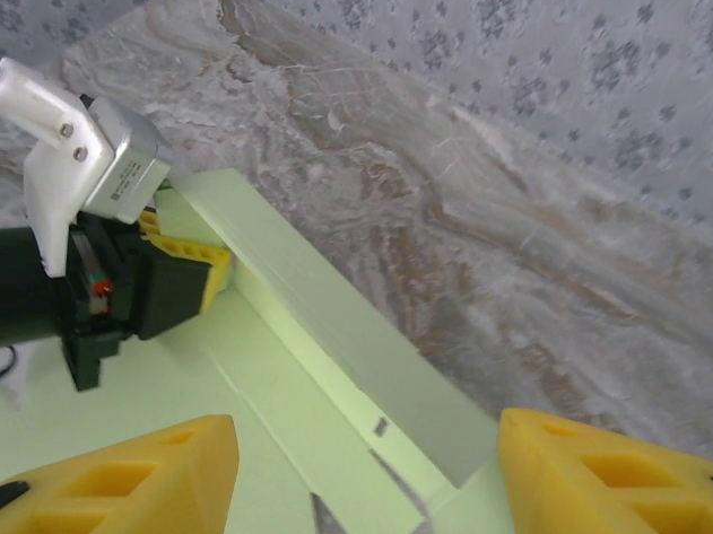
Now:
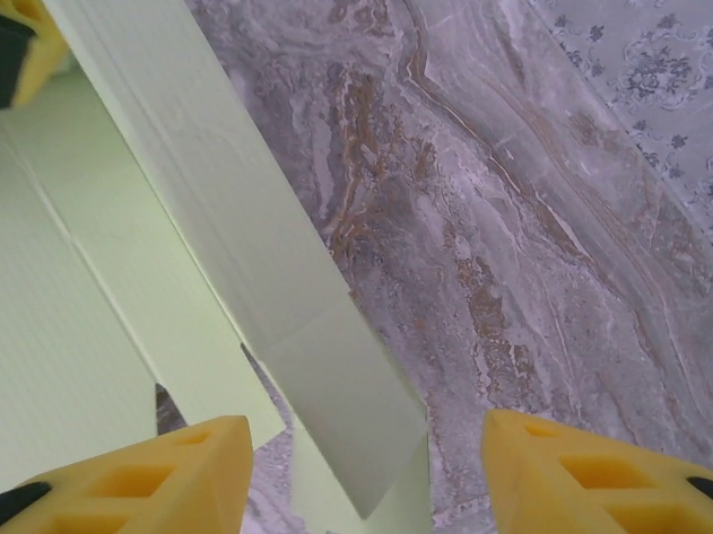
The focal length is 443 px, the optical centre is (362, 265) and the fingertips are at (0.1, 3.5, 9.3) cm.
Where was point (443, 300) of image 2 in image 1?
[515, 389]
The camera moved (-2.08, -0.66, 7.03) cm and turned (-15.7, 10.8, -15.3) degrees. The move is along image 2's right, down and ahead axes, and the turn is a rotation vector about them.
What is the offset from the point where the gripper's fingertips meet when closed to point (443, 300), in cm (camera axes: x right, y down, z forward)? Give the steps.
Same point in image 1: (515, 389)
Lens distortion: small
Corrected for the turn = (515, 389) rotated by (15.7, -10.8, 15.3) degrees = (403, 285)
Parallax in x = 403 - 443 = -40 px
Pixels from centre = 403 - 362 = 41 px
Depth = (focal length * move right - pixels from centre * move ahead) / parallax = (443 * (-2.08) - 41 * 7.03) / (-40) = (-921.44 - 288.23) / (-40) = -1209.67 / (-40) = 30.2 cm
Right of the camera = (x - centre x) * depth / focal length = (443 - 362) * 30.2 / 443 = 5.5 cm
Down from the camera = (y - centre y) * depth / focal length = (300 - 265) * 30.2 / 443 = 2.4 cm
From the fingertips = (right, down, depth) - fingertips = (5.5, 2.4, 30.2) - (0.1, 3.5, 9.3) = (5.4, -1.1, 20.9) cm
Between the fingers? no
